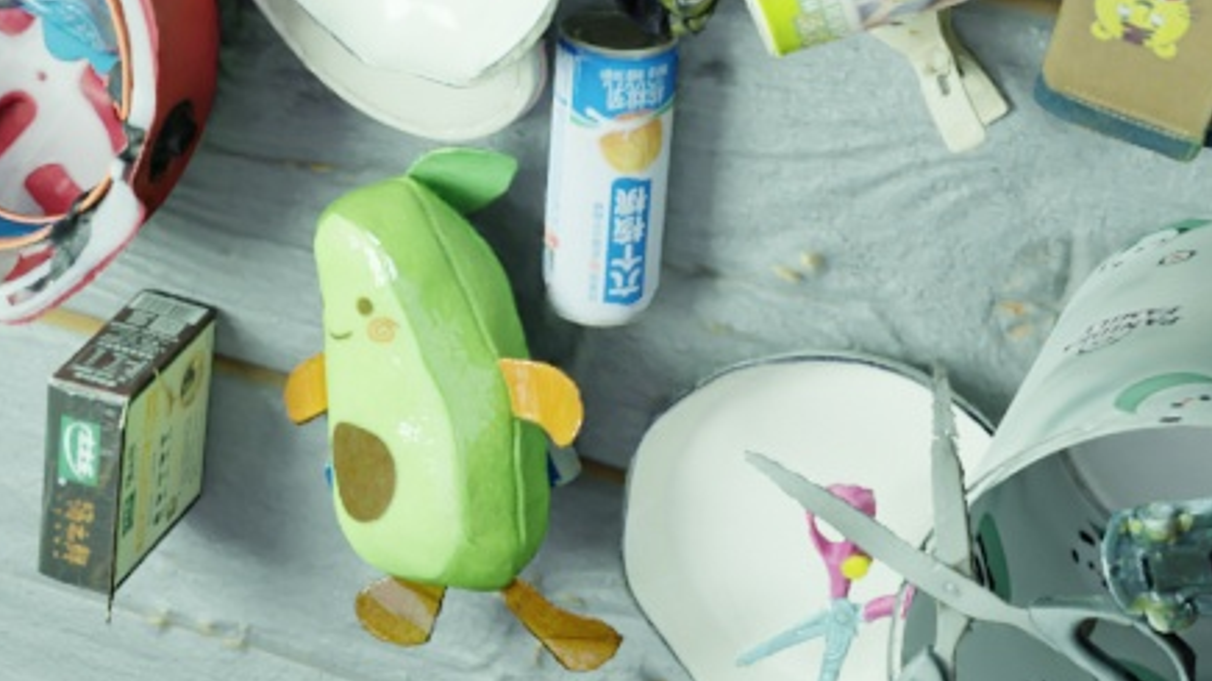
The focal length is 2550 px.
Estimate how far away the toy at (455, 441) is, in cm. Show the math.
Opposite edges: (431, 150), (577, 672)
Physical size ≈ 24.8 cm
Apparent size = sqrt((577 - 431)^2 + (672 - 150)^2) = 542 px
Depth = focal length * physical size / apparent size = 2550 * 24.8 / 542 = 116.7 cm
